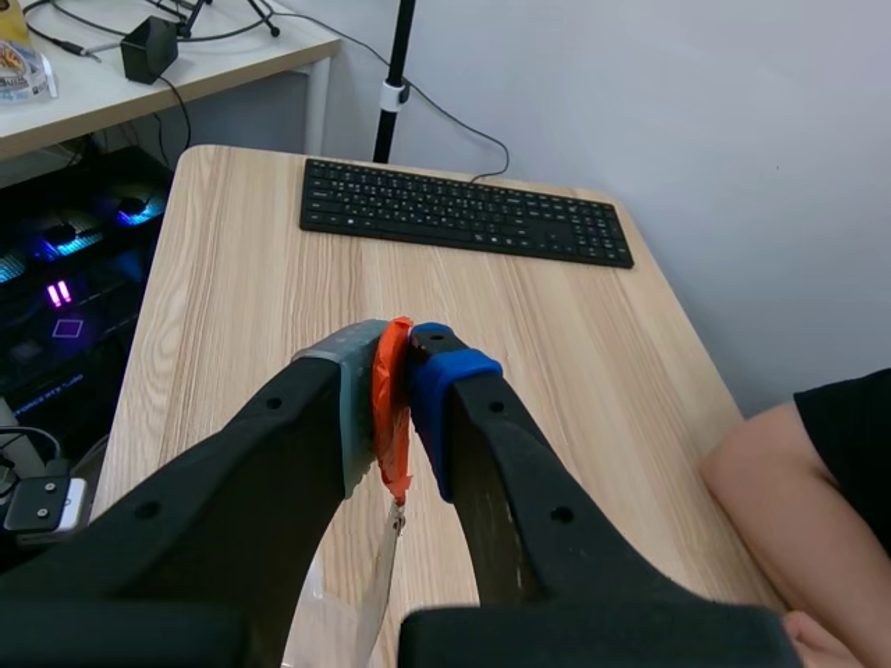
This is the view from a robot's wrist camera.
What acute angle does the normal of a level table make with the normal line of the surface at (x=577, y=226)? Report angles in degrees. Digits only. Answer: 4
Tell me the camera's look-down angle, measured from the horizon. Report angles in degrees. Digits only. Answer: 49
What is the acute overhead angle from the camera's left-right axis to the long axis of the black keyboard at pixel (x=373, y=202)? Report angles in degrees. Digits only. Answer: 5
